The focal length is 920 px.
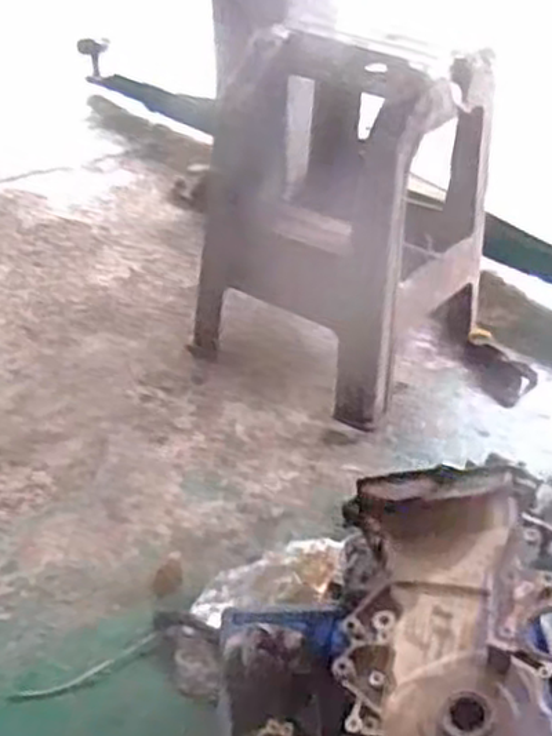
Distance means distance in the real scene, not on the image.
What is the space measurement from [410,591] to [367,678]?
14.2 centimetres

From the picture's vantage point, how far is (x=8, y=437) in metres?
1.669

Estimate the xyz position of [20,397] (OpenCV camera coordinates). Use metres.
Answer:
(-0.466, 0.054, 1.737)

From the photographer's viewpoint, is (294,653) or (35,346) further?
(35,346)

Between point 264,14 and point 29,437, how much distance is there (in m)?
0.862

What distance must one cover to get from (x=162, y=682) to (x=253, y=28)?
3.648 ft

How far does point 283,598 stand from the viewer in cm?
130.2

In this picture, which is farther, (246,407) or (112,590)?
(246,407)

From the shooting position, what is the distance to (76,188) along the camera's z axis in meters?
2.482

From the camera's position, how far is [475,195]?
174.3 centimetres

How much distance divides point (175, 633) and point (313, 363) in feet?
2.102

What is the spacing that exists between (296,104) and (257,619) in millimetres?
1266

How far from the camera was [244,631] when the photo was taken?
3.759ft

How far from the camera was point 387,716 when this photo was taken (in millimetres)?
993

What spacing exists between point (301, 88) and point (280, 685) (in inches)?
54.71

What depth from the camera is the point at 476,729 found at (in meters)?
0.966

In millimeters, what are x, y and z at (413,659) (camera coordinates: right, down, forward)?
(157, 332, 1042)

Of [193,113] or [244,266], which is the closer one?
[244,266]

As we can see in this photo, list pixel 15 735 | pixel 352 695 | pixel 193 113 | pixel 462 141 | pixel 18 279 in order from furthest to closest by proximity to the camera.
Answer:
1. pixel 193 113
2. pixel 18 279
3. pixel 462 141
4. pixel 15 735
5. pixel 352 695

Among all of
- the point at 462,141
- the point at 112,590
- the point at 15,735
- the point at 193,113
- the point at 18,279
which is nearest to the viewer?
the point at 15,735

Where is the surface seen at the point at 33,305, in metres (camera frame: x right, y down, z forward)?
(-0.508, -0.133, 1.997)

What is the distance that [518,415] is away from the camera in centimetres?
171.6

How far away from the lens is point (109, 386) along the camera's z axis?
1.750 meters
